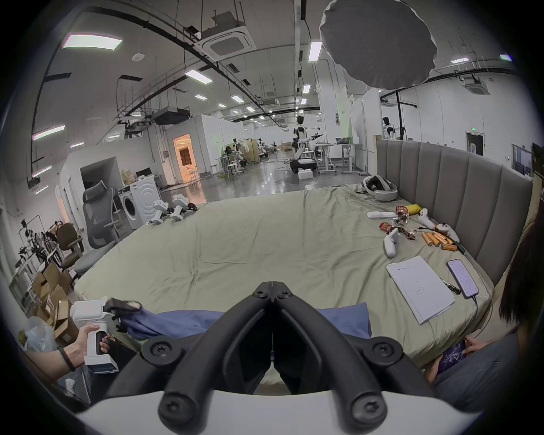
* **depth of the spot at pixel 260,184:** 3.97 m.
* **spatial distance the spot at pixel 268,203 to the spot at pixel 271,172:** 4.25 m.
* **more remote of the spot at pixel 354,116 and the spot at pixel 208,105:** The spot at pixel 208,105.
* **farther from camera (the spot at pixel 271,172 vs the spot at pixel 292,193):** The spot at pixel 271,172.
